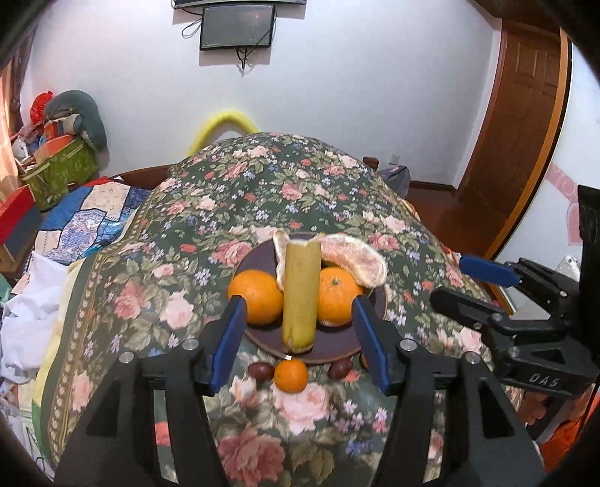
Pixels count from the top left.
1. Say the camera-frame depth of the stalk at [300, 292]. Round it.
21 centimeters
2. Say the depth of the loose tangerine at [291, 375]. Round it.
18 centimeters
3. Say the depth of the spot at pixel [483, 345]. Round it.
24 centimeters
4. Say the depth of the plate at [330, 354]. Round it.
22 centimeters
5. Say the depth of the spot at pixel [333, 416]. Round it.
17 centimeters
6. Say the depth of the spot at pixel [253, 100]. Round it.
119 centimeters
